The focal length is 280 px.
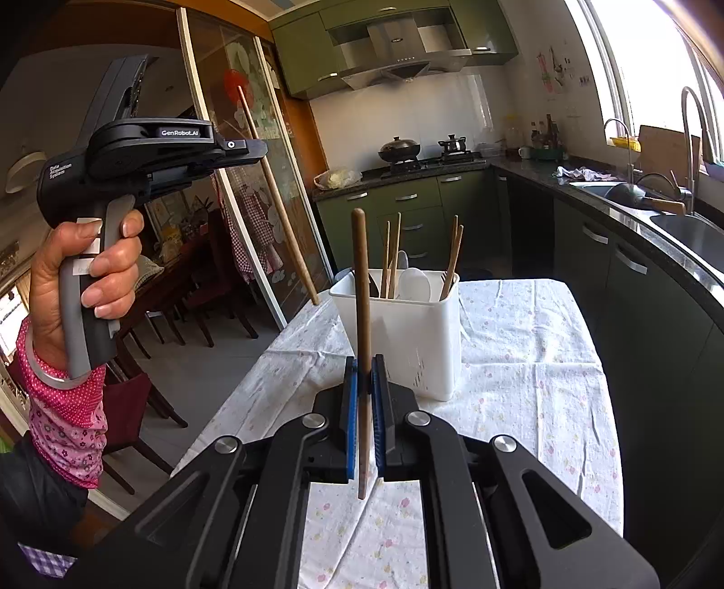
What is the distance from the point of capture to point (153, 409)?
1502 mm

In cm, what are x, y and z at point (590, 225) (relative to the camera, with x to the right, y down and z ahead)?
(68.2, -21.8, 59.0)

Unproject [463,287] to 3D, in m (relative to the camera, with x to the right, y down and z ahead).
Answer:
(0.213, -0.025, 0.547)

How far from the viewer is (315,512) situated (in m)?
0.239

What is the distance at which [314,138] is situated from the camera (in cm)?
205.8

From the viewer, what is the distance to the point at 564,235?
2.606 feet

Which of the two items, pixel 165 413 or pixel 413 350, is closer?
pixel 413 350

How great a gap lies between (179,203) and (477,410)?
11.838ft

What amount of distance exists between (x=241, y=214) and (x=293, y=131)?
101.6 cm

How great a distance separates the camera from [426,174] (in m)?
1.672

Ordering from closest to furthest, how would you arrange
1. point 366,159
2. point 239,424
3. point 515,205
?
point 239,424 → point 515,205 → point 366,159

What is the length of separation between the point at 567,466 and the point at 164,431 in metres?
1.952

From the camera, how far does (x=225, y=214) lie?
140.5 cm

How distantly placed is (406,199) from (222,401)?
1759 millimetres

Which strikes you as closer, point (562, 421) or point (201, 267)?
point (562, 421)

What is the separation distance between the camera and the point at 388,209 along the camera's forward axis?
1854 mm

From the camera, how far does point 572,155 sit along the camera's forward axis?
3.957 ft
